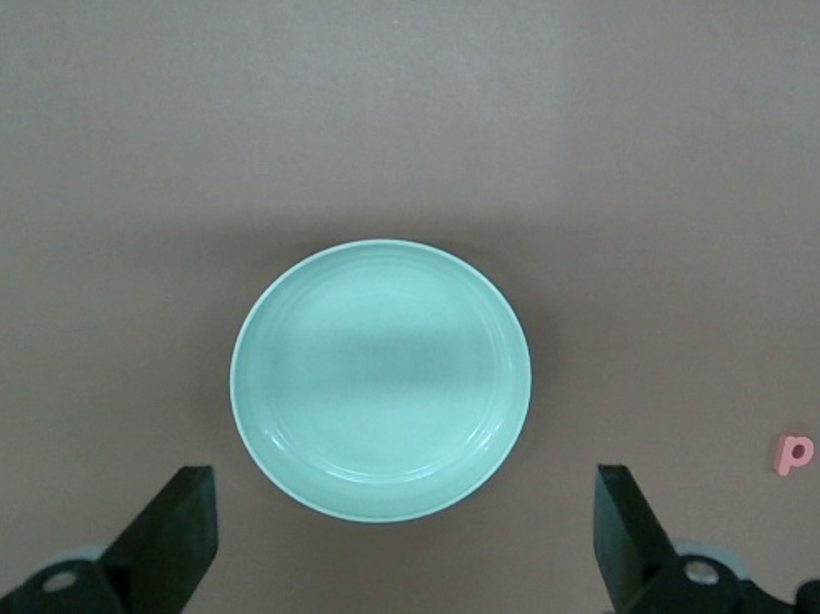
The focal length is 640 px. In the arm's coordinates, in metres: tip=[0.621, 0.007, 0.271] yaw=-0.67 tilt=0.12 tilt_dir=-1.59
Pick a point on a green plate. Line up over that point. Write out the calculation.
Green plate: pixel (381, 379)
Where the gripper would land: (401, 259)
Offset right in the picture ≈ -0.016 m
Offset up in the picture ≈ -0.087 m
Picture right, in the arm's axes = (cos(yaw), sin(yaw)) = (cos(-0.67), sin(-0.67)) = (0.784, -0.621)
Picture up, in the arm's axes = (-sin(yaw), cos(yaw)) = (0.621, 0.784)
Move = offset right × picture right + offset up × picture up = -0.016 × (0.784, -0.621) + (-0.087) × (0.621, 0.784) = (-0.067, -0.058) m
New position = tip + move = (0.621, 0.007) + (-0.067, -0.058) = (0.554, -0.051) m
Distance to move = √((-0.067)² + (-0.058)²) = 0.089 m
Lined up before moving (within 0.02 m)? 0.089 ≥ 0.02, so no
